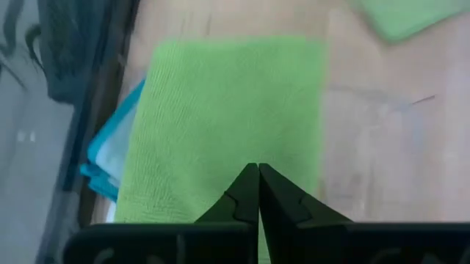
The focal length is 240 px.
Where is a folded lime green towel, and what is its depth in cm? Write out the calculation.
Pixel: (228, 110)
Edge pixels: (132, 130), (319, 130)
Span in pixels = 319 - 132 = 187 px
Physical span ≈ 10.1 cm
Distance from the camera = focal length * physical span / span in pixels = 240 * 10.1 / 187 = 13.0 cm
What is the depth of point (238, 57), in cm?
13.3
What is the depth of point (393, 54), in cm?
18.2
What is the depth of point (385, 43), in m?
0.183
